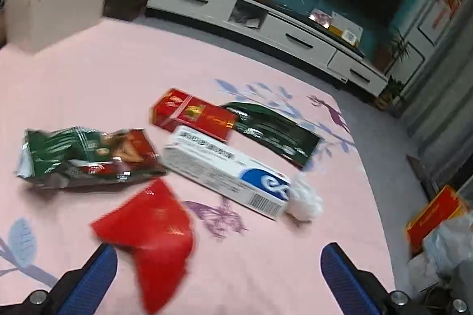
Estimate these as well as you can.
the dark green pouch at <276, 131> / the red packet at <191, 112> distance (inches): 4.4
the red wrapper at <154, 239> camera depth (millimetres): 160
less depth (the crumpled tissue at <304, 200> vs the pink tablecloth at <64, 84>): crumpled tissue
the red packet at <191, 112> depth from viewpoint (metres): 0.278
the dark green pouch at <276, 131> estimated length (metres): 0.132
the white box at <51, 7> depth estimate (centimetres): 26.2
